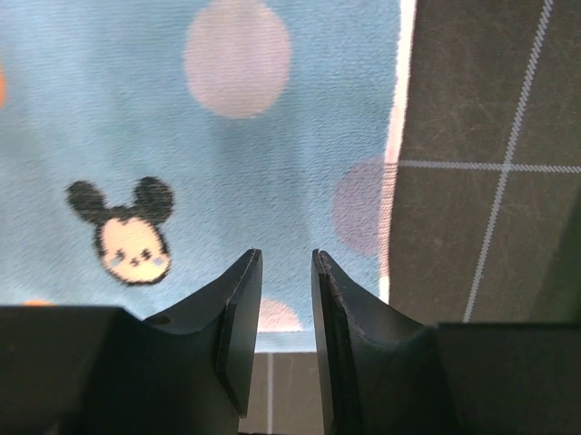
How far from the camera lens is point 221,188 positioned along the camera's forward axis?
0.166m

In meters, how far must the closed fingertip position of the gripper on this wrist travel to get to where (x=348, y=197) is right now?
0.043

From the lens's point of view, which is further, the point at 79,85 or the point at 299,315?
the point at 299,315

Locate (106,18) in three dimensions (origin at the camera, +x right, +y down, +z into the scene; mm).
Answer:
(-74, -79, 140)

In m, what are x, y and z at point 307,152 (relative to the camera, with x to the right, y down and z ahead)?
(0.007, -0.029, 0.158)

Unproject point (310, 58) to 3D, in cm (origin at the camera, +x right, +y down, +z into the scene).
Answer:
(0.8, -6.5, 14.4)

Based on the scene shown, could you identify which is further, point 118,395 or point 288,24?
point 288,24

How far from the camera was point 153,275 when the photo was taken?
7.27 inches

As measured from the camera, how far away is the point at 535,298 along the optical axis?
0.591 feet

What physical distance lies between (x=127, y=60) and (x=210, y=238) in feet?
0.282

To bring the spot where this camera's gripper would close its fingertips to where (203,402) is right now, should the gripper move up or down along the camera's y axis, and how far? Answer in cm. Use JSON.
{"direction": "down", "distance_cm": 1.7}

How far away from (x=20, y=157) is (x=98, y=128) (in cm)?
4.2

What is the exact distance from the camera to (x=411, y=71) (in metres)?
0.144

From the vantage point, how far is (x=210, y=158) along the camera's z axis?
161 millimetres

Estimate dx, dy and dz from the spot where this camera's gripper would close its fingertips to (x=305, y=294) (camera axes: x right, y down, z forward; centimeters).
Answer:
(1.0, 2.3, 3.6)

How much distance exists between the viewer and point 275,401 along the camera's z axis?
21.5 cm

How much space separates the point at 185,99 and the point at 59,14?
0.057m

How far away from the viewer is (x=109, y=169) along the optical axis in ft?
0.538

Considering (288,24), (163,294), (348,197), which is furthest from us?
(163,294)

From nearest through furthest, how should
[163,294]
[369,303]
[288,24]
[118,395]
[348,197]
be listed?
1. [118,395]
2. [369,303]
3. [288,24]
4. [348,197]
5. [163,294]

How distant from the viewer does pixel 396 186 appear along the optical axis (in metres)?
0.162

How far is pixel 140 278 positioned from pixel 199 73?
10.8 centimetres

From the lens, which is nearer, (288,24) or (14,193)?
(288,24)

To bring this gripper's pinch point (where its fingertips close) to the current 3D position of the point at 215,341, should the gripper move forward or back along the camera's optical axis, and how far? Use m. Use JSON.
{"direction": "back", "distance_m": 0.085}

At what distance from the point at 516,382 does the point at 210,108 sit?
147 mm

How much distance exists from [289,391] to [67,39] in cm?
20.9

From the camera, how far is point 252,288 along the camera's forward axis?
0.117 m
